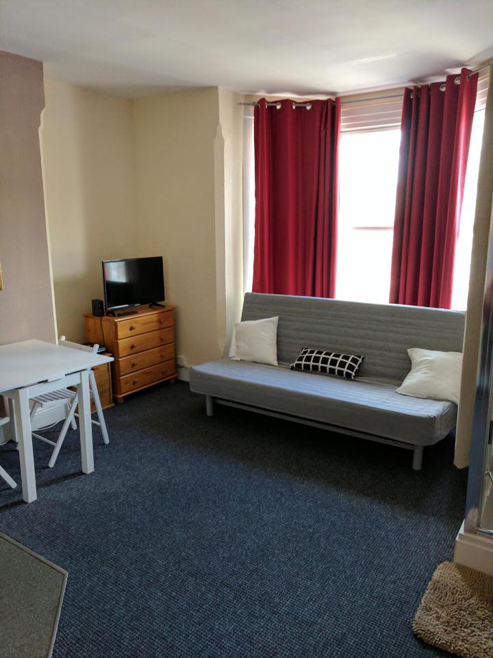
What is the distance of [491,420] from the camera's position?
2.08 meters

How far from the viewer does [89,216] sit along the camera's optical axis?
14.1ft

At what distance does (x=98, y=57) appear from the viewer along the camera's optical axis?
326 cm

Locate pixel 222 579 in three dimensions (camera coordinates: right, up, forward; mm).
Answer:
(-100, -1060, 2109)

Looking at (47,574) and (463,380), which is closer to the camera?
(47,574)

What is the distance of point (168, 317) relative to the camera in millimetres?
4508

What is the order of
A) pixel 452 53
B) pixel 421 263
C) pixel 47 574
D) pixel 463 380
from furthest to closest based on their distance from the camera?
pixel 421 263
pixel 452 53
pixel 463 380
pixel 47 574

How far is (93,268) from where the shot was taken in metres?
4.41

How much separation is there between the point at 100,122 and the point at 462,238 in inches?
122

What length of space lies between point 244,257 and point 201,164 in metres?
0.87

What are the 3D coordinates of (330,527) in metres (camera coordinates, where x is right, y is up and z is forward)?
(0.42, -0.98, 2.47)

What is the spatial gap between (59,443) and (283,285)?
227 cm

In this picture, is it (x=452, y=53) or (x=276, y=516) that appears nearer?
(x=276, y=516)

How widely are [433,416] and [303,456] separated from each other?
0.86 m

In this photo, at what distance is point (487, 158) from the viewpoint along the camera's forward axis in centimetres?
219

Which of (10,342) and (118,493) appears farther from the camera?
(10,342)

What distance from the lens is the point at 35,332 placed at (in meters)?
3.60

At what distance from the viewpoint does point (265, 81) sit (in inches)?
151

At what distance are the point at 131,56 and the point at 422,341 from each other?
2.71m

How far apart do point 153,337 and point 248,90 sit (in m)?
2.23

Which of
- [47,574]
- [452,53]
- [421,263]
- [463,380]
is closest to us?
[47,574]

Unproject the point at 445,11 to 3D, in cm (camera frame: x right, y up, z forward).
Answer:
(99, 158, 248)

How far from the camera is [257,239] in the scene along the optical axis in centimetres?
436
